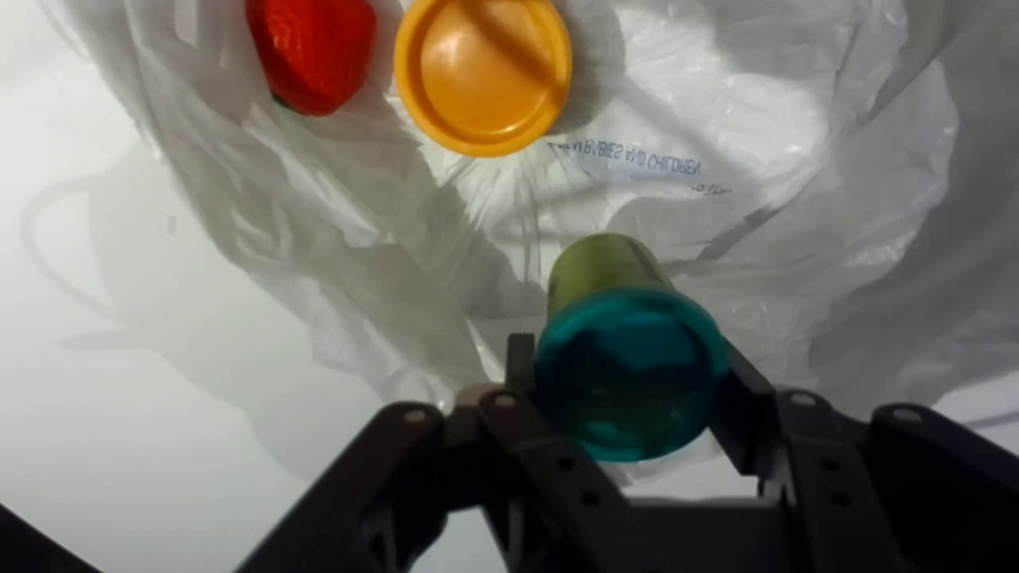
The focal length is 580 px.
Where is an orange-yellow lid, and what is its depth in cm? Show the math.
Position in the image: (482, 60)
Opposite edges: (396, 78), (570, 78)
Size in the image = 570 - 396 = 174 px
True size: about 5.0 cm
Depth = focal length * true size / size in the image = 580 * 5.0 / 174 = 16.7 cm
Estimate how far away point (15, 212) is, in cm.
28.9
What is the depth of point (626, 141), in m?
0.22
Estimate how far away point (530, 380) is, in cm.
13.7
